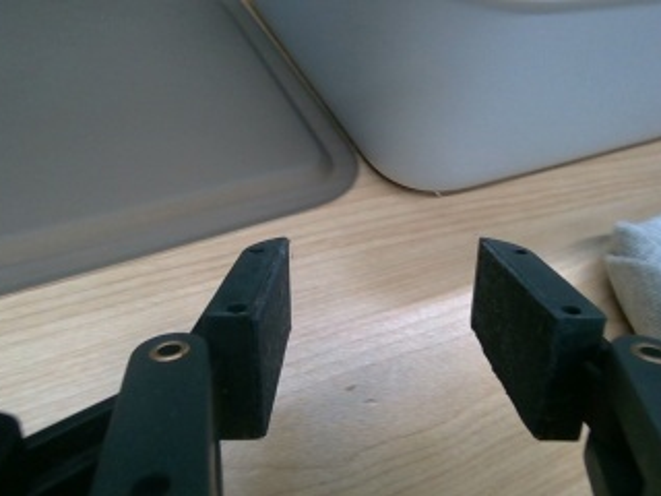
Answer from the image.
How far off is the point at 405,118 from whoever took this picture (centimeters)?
The point at 405,118 sits 15.4 cm from the camera.
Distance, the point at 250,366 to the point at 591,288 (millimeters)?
The vector from the point at 250,366 to the point at 591,288 has a length of 136 mm.
